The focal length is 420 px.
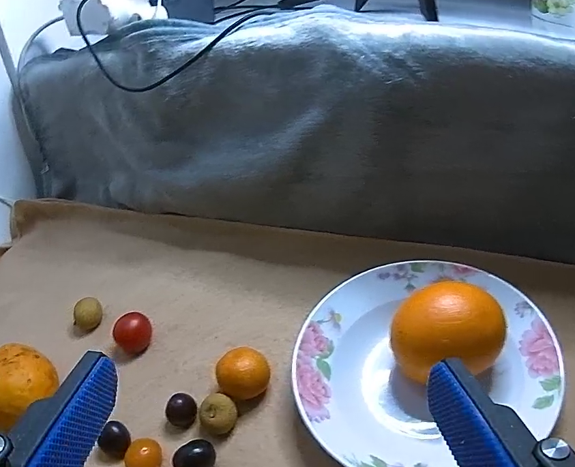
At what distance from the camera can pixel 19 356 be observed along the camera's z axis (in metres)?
0.262

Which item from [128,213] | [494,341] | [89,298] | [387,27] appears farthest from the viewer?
[128,213]

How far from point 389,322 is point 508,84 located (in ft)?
0.616

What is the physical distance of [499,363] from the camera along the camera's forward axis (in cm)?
25.1

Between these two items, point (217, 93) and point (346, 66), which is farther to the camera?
point (217, 93)

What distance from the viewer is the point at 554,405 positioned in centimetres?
19.9

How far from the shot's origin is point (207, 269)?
14.91 inches

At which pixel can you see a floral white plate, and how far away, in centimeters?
[334, 394], 24.9 centimeters

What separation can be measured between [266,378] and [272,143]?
0.579 feet

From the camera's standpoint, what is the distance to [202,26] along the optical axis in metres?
0.330

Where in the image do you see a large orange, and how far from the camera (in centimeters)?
(447, 330), 22.4 centimeters

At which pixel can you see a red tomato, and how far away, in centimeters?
[131,330], 30.5 centimeters

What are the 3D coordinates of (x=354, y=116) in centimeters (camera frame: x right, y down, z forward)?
(4.8, -8.3, 28.8)

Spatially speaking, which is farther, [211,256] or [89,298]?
[211,256]

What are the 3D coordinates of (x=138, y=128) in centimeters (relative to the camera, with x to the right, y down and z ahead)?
(-14.0, -10.0, 37.0)

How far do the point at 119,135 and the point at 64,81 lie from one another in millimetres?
101

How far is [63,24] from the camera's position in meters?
0.446

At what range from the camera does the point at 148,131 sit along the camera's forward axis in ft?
1.202

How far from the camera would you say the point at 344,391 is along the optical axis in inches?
9.99

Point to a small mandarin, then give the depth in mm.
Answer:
[241, 373], 257 mm

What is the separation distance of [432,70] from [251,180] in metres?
0.169

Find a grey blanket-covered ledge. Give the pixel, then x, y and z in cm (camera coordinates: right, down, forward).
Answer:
(402, 121), at (8.1, -7.8, 28.0)
